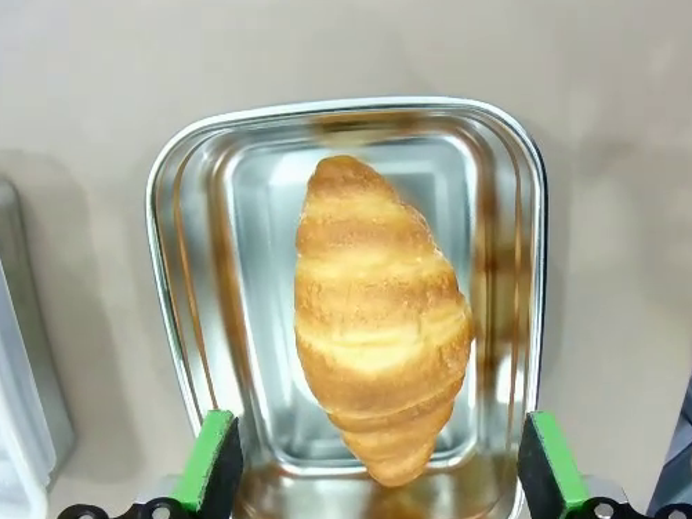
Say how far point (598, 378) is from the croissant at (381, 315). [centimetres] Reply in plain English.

The segment joining point (598, 378) and the croissant at (381, 315) has a length of 13.2 centimetres.

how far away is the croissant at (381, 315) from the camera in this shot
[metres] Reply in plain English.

In camera coordinates, the croissant at (381, 315) has a depth of 0.168 metres.

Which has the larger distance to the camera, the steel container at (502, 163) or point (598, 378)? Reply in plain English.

As for the steel container at (502, 163) and point (598, 378), the farther away is point (598, 378).

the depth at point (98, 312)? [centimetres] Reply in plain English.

The camera is separated from point (98, 312) by 22.7 centimetres.

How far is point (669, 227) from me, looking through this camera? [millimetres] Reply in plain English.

From the viewpoint of this photo, point (669, 227) is 197 millimetres away.

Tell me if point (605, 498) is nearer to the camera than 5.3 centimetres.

no

